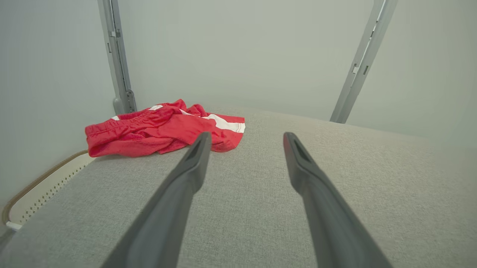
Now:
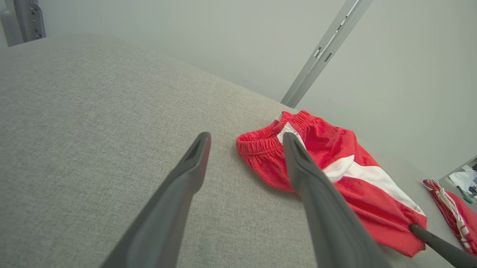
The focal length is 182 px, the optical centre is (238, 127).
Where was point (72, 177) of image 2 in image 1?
[217, 193]
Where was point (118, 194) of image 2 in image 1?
[245, 200]
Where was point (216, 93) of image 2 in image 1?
[278, 125]
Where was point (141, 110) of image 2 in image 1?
[237, 148]
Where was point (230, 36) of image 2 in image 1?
[272, 76]
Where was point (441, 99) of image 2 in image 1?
out of view
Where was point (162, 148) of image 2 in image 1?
[259, 170]
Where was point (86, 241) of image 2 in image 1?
[239, 228]
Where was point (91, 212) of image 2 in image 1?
[235, 212]
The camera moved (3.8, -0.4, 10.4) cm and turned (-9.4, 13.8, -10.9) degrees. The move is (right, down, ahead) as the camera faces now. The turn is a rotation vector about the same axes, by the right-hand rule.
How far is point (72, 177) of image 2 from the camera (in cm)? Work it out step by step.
In image 1: (217, 193)
Lens distortion: too large to triangulate
Depth ≈ 15.1 cm
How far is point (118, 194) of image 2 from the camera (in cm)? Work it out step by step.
In image 1: (245, 200)
Lens distortion: small
With the camera's turn undone = (245, 200) rotated by (9.4, -13.8, 10.9) degrees = (191, 165)
Shift in x = 191 - 118 = 73 px
Pixels from centre = 191 - 238 = -47 px
Depth = (focal length · move right - pixels from centre · move ahead) / shift = (182 · 3.8 - (-47) · 10.4) / 73 = (691.6 - (-488.8)) / 73 = 1180.4 / 73 = 16.2 cm
